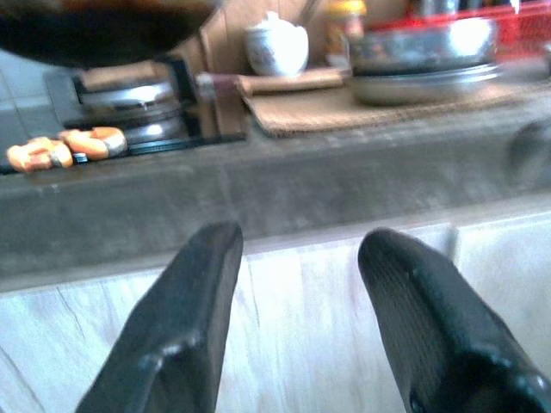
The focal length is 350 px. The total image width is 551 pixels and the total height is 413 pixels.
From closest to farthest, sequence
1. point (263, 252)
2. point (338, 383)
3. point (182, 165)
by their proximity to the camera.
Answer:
point (182, 165) < point (263, 252) < point (338, 383)

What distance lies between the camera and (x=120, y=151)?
0.963ft

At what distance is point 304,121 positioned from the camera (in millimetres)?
313

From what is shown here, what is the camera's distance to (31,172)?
27.1 centimetres

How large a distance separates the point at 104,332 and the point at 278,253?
18.2 centimetres

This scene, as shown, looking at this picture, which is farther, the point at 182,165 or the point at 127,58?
the point at 127,58

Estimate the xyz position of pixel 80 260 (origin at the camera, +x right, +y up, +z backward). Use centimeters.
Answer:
(-16.3, -4.4, -29.1)

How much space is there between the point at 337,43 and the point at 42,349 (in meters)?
0.67

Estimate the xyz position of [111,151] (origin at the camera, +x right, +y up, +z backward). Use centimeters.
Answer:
(-13.4, 4.5, -28.4)

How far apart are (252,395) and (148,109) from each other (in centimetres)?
37.2

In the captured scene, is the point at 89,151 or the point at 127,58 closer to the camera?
the point at 89,151

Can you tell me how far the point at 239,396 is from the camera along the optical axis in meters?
0.40

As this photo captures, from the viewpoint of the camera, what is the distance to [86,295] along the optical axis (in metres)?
0.31

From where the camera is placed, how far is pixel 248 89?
19.36 inches

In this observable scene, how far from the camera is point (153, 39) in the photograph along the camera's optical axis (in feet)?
1.34

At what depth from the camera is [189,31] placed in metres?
0.44

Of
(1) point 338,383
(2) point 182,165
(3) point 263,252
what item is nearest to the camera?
(2) point 182,165

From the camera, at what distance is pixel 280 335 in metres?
0.36

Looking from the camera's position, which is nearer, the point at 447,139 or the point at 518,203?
the point at 447,139

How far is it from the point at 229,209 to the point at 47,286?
0.17 meters

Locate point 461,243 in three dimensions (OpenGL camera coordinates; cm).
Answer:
(17.3, -3.5, -33.0)

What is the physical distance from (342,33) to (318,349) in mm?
577

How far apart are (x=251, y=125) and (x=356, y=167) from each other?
4.54 inches
